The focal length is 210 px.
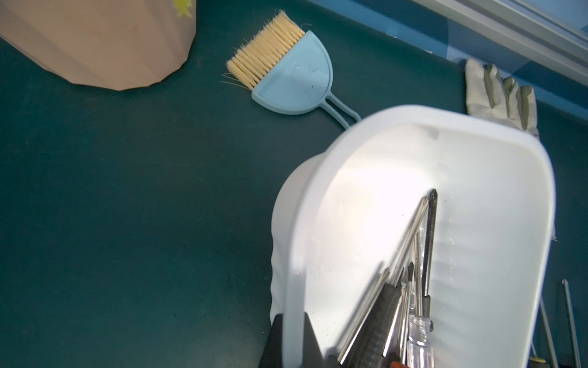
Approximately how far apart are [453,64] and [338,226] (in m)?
0.326

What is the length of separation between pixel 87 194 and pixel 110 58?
100 millimetres

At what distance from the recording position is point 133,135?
7.18 inches

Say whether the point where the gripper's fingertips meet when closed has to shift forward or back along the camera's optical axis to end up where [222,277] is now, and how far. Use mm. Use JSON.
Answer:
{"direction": "forward", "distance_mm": 79}

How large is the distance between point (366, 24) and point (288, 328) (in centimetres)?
34.5

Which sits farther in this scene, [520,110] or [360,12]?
[520,110]

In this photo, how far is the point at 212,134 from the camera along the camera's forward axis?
19.9 centimetres

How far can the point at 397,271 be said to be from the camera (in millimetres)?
164

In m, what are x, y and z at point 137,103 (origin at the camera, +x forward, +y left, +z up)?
(0.189, 0.141, 0.076)

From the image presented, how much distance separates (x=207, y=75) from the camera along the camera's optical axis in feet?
0.690

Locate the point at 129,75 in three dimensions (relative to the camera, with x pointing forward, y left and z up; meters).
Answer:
(0.173, 0.137, 0.092)

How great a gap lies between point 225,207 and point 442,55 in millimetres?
365

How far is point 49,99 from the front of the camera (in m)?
0.173

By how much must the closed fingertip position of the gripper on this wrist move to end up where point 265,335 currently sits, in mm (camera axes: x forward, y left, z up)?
(78, 22, -62)

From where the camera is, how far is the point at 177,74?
8.00 inches

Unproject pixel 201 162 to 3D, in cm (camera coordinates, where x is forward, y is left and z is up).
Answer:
(19.1, 8.3, 2.6)

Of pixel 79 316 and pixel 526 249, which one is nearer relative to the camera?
pixel 526 249

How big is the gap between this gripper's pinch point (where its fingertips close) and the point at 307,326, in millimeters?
16

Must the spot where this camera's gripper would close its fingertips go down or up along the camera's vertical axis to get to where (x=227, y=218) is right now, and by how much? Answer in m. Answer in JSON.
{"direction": "up", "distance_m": 0.028}

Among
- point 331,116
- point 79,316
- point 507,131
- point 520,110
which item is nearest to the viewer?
point 507,131

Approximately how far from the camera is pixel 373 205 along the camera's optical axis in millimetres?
157

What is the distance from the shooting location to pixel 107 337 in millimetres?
149

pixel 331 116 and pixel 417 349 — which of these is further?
pixel 331 116

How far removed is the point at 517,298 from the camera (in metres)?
0.127

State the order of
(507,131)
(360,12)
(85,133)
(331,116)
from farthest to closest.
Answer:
(360,12) → (331,116) → (85,133) → (507,131)

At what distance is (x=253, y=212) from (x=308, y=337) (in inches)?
5.09

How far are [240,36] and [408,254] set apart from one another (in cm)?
26.4
